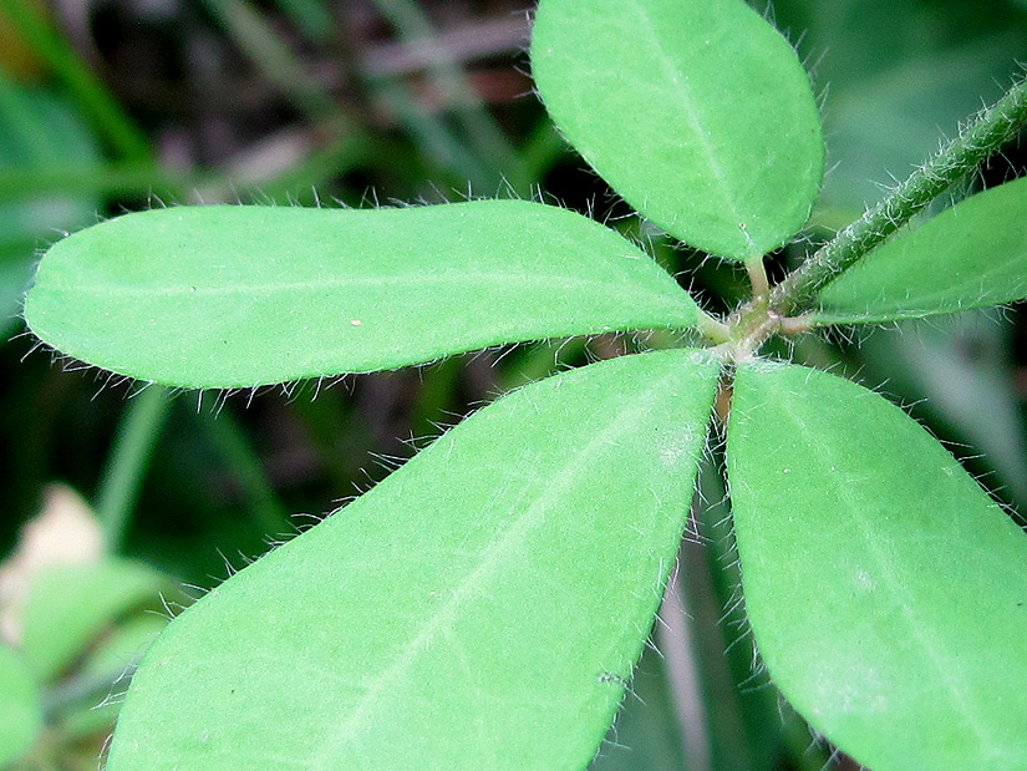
- the leaf midrib at (425, 638) camera distance: 5 centimeters
- the elongated narrow leaflet at (336, 290) span: 2 centimeters
